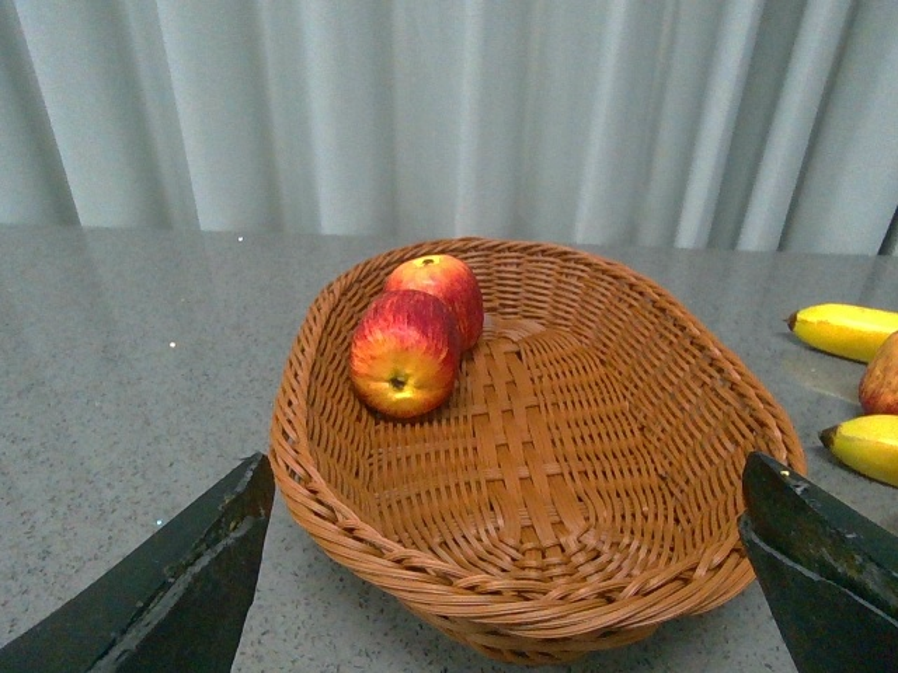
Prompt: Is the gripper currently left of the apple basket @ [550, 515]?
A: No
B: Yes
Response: B

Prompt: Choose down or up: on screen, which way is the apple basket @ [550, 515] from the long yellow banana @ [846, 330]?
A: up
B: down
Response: B

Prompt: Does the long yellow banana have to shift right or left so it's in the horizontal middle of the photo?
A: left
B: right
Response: A

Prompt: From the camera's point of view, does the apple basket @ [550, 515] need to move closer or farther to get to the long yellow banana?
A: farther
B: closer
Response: A

